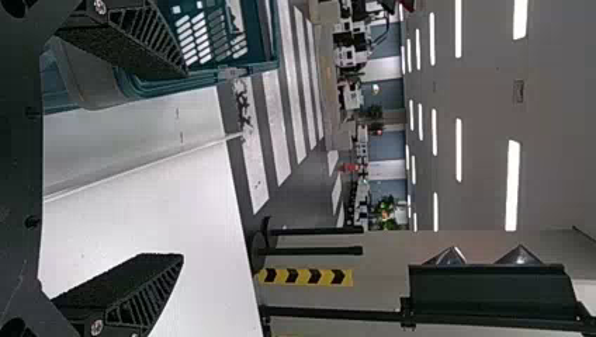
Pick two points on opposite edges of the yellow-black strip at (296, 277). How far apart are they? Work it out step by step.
Physical span ≈ 78.3 cm
Endpoints: (257, 277), (352, 277)
Span in pixels = 352 - 257 = 95 px
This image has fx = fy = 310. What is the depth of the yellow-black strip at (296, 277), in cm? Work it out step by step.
Depth = focal length * physical span / span in pixels = 310 * 78.3 / 95 = 255.5 cm
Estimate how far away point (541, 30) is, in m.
2.957
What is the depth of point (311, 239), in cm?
315.0
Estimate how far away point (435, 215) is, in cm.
822.9
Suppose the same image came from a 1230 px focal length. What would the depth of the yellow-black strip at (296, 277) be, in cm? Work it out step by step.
Depth = focal length * physical span / span in pixels = 1230 * 78.3 / 95 = 1013.8 cm
